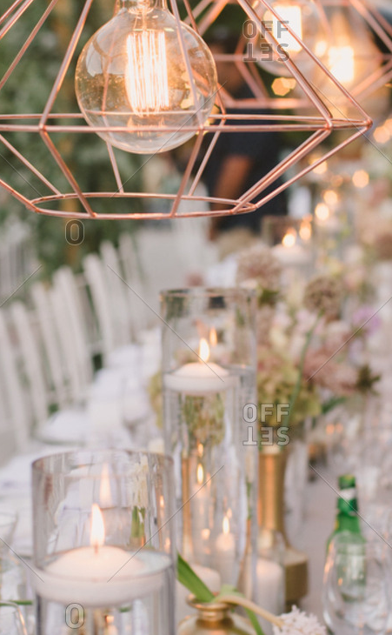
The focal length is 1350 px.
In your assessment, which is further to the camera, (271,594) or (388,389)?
(388,389)

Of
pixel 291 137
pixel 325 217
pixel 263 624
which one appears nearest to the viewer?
pixel 263 624

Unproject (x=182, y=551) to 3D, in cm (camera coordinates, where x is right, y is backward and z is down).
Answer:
(-2, -174, 30)

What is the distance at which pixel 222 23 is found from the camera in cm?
792

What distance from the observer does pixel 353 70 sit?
9.38 feet

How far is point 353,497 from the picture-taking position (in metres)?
1.95

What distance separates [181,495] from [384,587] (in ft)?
0.95

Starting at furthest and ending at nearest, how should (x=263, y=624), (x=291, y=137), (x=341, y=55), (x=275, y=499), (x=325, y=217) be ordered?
(x=291, y=137), (x=325, y=217), (x=341, y=55), (x=275, y=499), (x=263, y=624)

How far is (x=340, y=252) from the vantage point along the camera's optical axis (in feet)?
14.6

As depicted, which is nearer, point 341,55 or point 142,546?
point 142,546

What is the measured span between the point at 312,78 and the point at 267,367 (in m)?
0.89

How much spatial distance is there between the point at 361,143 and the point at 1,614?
6351 mm

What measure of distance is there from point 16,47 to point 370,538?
5.12 metres

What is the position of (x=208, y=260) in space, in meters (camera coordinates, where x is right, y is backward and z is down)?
(0.06, -7.10, -0.30)

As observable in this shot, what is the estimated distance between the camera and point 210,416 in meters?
1.75

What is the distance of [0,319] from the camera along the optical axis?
399 cm

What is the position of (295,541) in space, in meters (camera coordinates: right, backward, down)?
(0.17, -2.36, 0.39)

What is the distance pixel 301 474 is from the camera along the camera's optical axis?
94.4 inches

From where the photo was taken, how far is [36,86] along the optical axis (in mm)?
6297

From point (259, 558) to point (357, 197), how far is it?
393 cm

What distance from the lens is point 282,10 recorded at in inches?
87.8

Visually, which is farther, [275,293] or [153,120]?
[275,293]

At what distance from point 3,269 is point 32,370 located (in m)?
4.37
